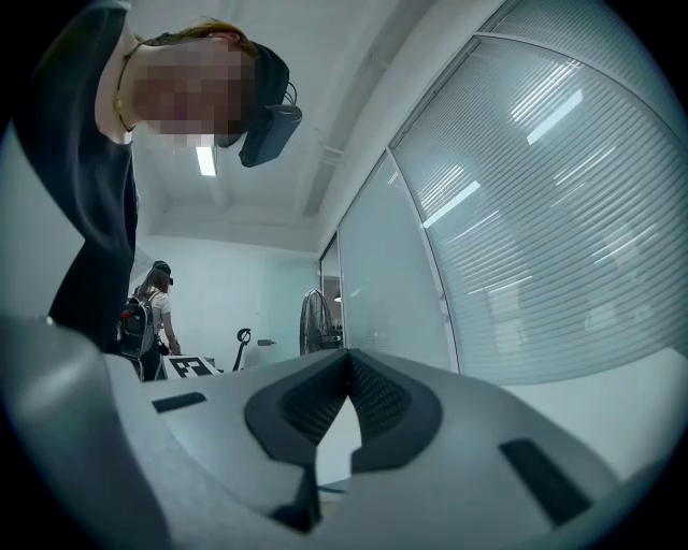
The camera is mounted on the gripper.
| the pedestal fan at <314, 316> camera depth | 48.6 inches |
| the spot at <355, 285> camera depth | 56.7 inches |
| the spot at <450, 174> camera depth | 24.7 inches |
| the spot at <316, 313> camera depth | 49.1 inches |
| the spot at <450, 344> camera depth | 22.4 inches |
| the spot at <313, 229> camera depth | 119.1 inches |
